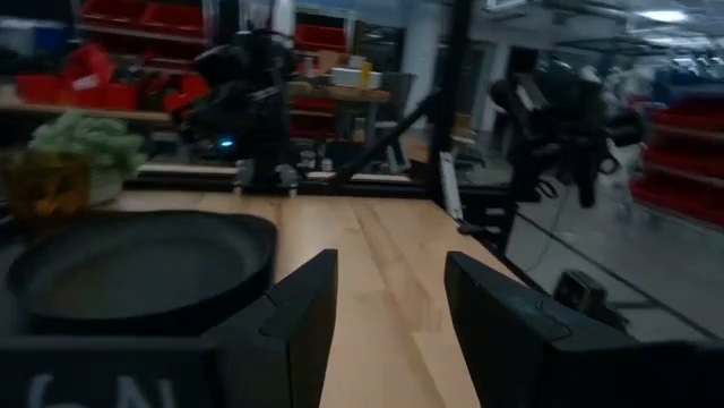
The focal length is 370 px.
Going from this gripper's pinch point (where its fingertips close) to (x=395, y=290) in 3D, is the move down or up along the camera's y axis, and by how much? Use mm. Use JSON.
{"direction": "down", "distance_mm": 85}

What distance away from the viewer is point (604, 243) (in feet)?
10.450

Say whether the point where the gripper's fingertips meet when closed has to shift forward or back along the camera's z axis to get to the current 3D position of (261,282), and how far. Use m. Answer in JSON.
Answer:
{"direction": "forward", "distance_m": 0.302}

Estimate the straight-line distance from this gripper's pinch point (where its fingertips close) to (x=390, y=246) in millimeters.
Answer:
476

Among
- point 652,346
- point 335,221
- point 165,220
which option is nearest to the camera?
point 652,346

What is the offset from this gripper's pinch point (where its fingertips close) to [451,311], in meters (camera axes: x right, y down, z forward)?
(0.014, 0.009, -0.009)

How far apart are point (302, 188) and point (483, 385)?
0.718 metres

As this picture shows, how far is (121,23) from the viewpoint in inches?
135.57

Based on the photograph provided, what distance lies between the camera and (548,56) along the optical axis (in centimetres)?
508.5

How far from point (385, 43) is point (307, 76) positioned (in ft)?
9.404

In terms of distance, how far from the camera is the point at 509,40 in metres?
5.089

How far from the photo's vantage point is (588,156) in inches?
26.96

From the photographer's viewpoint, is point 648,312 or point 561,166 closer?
point 561,166

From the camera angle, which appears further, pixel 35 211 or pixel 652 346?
pixel 35 211

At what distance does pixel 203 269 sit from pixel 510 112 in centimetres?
82.8

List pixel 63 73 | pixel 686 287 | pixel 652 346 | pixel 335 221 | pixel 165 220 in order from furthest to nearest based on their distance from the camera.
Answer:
pixel 686 287
pixel 63 73
pixel 335 221
pixel 165 220
pixel 652 346

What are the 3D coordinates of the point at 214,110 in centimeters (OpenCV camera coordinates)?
(-20.5, -13.3, 49.7)

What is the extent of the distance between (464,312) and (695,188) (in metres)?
4.296

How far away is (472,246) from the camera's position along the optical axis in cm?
61.9

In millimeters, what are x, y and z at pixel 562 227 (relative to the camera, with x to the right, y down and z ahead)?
(1887, 185, 3476)

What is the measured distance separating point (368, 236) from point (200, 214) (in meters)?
0.260

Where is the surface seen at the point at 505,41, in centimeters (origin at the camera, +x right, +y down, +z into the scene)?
(196.1, -232.7, 509.3)

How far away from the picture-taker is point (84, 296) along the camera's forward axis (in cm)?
36.9

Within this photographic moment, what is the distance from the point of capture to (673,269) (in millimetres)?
2830

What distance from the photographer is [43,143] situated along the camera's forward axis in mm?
539

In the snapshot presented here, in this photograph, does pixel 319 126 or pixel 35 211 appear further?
pixel 319 126

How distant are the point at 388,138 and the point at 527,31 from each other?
209.15 inches
